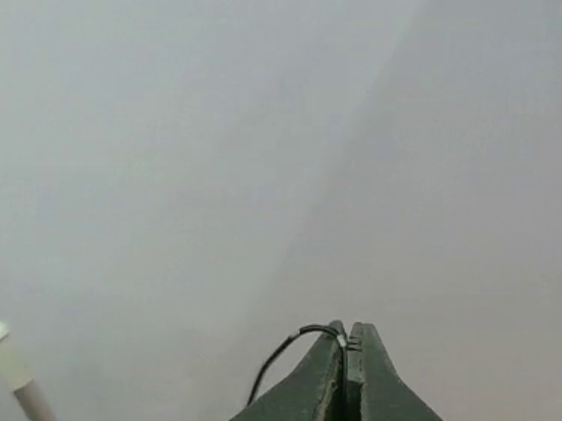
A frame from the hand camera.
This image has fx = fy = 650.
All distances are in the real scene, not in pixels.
<question>How distant is the point at (276, 98) from the point at (146, 235)? Tell me briefly.</question>
<answer>Roughly 22.2 cm in a straight line.</answer>
<question>So how far away from us is the point at (522, 143) in this picture? Answer in a sentence.</question>
<answer>Its depth is about 71.3 cm.</answer>
<question>Guess how far the point at (146, 235) is from the lens. Tell me briefly.</question>
<answer>About 78.3 cm from the camera.</answer>
<question>Based on this photo, what's the distance between the point at (522, 143) and the point at (80, 177)? Tell me briefly.</question>
<answer>Around 50.6 cm, point to point.</answer>
